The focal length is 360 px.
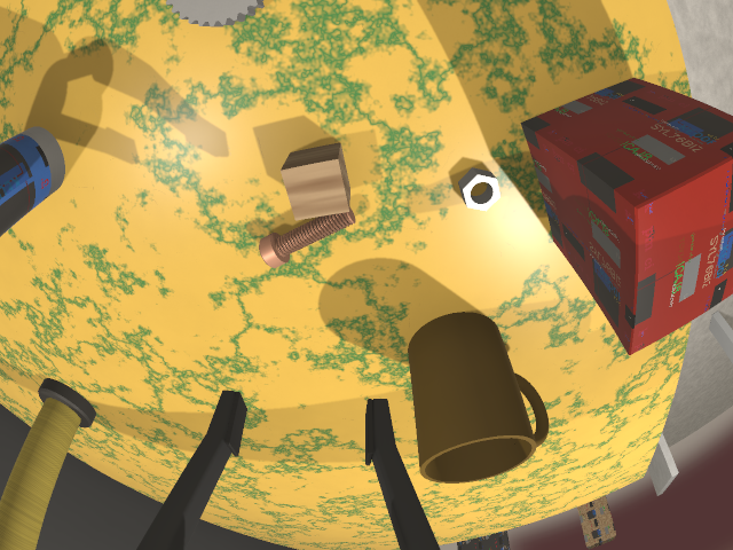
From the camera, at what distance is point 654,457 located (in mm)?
1383

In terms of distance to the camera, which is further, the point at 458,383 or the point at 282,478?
the point at 282,478

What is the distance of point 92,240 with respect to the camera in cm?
19.7

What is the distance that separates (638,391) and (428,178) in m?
0.391

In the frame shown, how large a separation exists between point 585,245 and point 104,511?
0.918 metres

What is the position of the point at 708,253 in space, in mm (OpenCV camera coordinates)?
(136, -8, 95)

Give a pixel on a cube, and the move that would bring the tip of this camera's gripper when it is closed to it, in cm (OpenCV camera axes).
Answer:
[317, 181], offset (0.0, -8.6, 3.8)

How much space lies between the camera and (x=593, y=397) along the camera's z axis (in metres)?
0.328

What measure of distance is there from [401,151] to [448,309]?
0.115 meters

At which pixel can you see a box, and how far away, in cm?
(651, 202), 8.4 cm

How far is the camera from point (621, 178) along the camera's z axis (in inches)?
3.79

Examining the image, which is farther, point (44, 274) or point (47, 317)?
point (47, 317)

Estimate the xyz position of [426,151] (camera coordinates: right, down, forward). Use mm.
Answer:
(31, -62, 172)

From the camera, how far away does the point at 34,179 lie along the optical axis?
136 millimetres

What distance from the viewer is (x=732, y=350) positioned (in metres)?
1.179

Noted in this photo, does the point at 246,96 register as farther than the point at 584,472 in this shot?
No

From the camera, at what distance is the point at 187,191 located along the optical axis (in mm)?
181

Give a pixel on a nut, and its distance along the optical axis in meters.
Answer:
[483,197], 0.183 meters

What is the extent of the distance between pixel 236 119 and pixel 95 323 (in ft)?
0.755

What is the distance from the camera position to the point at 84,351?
0.273m

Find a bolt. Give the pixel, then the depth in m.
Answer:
[301, 237], 0.186 m

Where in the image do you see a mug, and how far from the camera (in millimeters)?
(470, 401), 184 millimeters
